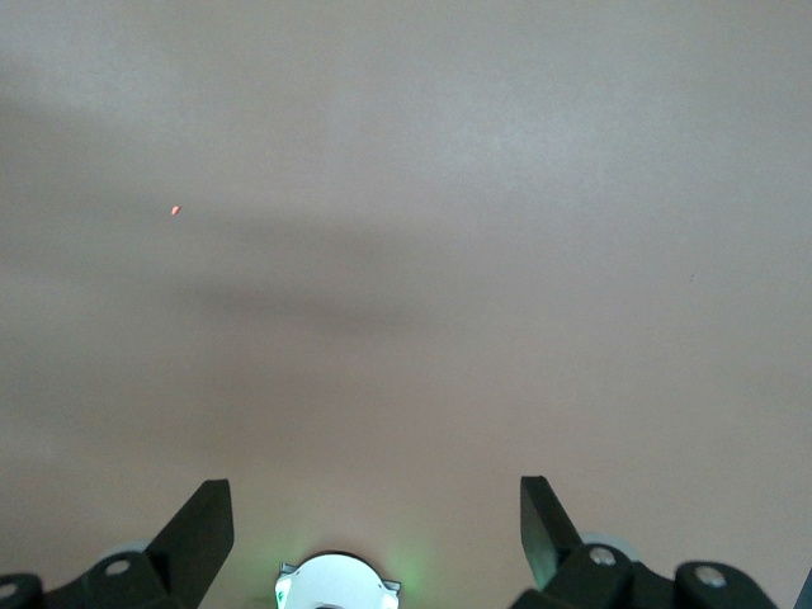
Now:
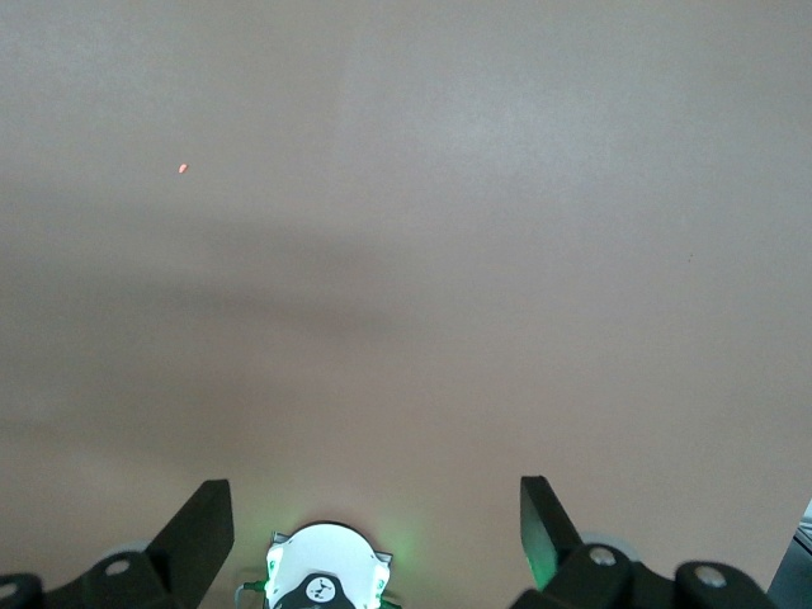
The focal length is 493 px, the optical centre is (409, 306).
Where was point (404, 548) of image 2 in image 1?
[412, 575]
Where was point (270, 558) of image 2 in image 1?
[279, 589]
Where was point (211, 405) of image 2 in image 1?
[214, 439]
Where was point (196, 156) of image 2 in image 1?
[186, 197]
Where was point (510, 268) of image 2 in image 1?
[506, 293]
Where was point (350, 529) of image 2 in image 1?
[357, 559]
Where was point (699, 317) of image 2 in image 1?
[703, 336]
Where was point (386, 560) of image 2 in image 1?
[394, 588]
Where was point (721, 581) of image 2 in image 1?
on the gripper
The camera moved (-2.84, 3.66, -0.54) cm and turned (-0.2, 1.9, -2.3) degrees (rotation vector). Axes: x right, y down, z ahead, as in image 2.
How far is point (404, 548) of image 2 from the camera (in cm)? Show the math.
Match in image 1: (412, 575)
Lens distortion: small
Without the rotation = (412, 575) rotated by (0.2, -1.9, 2.3) degrees = (385, 573)
Shift in y = 573 - 548 = 25 px
Pixels from centre = 573 - 306 = 267 px
Depth = (focal length × move down - pixels from centre × move ahead) / shift = (493 × 3.66 - 267 × (-0.54)) / 25 = (1804.38 - (-144.18)) / 25 = 1948.56 / 25 = 77.9 cm
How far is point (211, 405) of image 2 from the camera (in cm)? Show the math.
Match in image 1: (214, 439)
Lens distortion: small
Without the rotation = (214, 439) rotated by (0.2, -1.9, 2.3) degrees = (190, 431)
Shift in y = 431 - 405 = 26 px
Pixels from centre = 431 - 306 = 125 px
Depth = (focal length × move down - pixels from centre × move ahead) / shift = (493 × 3.66 - 125 × (-0.54)) / 26 = (1804.38 - (-67.5)) / 26 = 1871.88 / 26 = 72.0 cm
